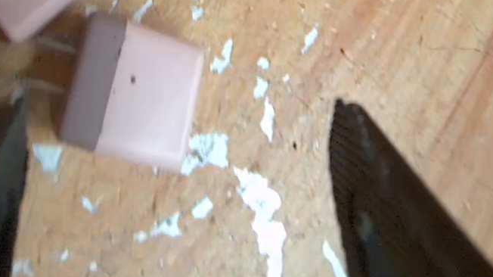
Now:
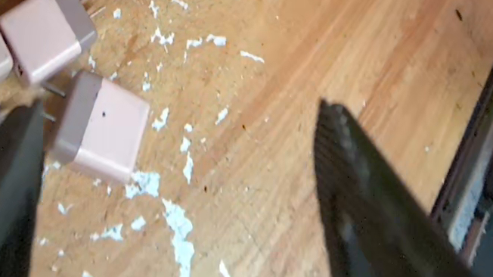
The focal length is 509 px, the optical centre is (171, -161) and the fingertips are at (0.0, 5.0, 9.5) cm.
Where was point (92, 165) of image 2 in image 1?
[123, 155]
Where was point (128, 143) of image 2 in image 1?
[174, 109]
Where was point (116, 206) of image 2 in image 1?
[169, 188]
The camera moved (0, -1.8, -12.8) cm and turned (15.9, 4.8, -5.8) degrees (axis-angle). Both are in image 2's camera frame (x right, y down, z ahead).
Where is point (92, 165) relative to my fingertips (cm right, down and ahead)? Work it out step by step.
Same point in image 1: (123, 155)
Lens distortion: small
With the camera's turn undone = (123, 155) rotated by (-15.9, -4.8, 5.8) degrees = (11, 396)
Disparity in y = 396 − 165 = 231 px
Pixels from centre = 396 − (-161) = 557 px
Depth = (focal length × move down − pixels from centre × move ahead) ÷ disparity = (509 × (-1.8) − 557 × (-12.8)) ÷ 231 = (-916.2 − (-7129.6)) ÷ 231 = 6213.4 ÷ 231 = 26.9 cm
Right of the camera ≈ -4.2 cm
Down from the camera ≈ 16.2 cm
Offset = (right, down, depth) − fingertips = (-4.2, 16.2, 26.9) − (0.0, 5.0, 9.5) = (-4.2, 11.2, 17.4) cm
Would the fingertips close on that exact spot? no
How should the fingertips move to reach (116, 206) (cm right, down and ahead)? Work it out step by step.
Same point in image 1: (169, 188)
Lens distortion: small
With the camera's turn undone = (169, 188) rotated by (-15.9, -4.8, 5.8) degrees = (64, 452)
Disparity in y = 452 − 206 = 246 px
Pixels from centre = 452 − (-161) = 613 px
Depth = (focal length × move down − pixels from centre × move ahead) ÷ disparity = (509 × (-1.8) − 613 × (-12.8)) ÷ 246 = (-916.2 − (-7846.4)) ÷ 246 = 6930.2 ÷ 246 = 28.2 cm
Right of the camera ≈ -3.1 cm
Down from the camera ≈ 19.1 cm
Offset = (right, down, depth) − fingertips = (-3.1, 19.1, 28.2) − (0.0, 5.0, 9.5) = (-3.1, 14.1, 18.7) cm
Would the fingertips close on that exact spot? no
